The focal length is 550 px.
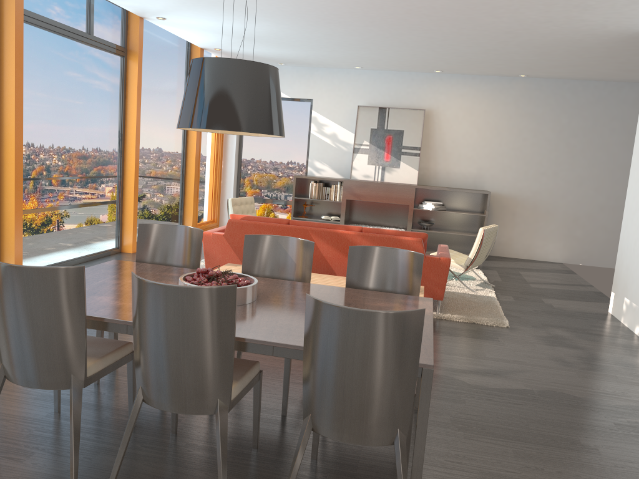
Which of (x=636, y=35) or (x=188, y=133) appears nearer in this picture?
(x=636, y=35)

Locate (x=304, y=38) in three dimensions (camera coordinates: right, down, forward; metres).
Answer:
(-0.21, -2.76, 7.76)

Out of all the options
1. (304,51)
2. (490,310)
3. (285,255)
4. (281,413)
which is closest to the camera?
(281,413)

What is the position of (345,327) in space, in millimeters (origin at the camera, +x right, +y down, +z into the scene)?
(97, 348, 2080)

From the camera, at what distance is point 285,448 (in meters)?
2.88

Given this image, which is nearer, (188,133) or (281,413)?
(281,413)

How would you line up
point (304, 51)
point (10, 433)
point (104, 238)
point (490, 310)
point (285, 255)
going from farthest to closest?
point (304, 51), point (104, 238), point (490, 310), point (285, 255), point (10, 433)

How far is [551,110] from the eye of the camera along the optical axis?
9510mm

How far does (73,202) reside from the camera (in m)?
6.58

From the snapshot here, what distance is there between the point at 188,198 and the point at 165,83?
6.47 feet

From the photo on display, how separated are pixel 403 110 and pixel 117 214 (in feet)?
17.1

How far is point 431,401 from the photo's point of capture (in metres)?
3.60

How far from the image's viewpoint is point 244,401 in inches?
133

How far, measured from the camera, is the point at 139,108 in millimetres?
7449

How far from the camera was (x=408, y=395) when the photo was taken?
7.18ft

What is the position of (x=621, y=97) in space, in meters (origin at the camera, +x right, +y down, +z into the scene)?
(5.07, -2.30, 9.27)

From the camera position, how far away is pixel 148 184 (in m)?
8.28

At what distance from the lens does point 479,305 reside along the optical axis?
6.09 m

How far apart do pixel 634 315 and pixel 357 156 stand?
5486mm

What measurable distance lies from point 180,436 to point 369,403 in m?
1.26

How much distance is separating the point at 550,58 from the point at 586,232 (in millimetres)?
3356

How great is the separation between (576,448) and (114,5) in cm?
693

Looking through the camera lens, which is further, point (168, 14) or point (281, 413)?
point (168, 14)
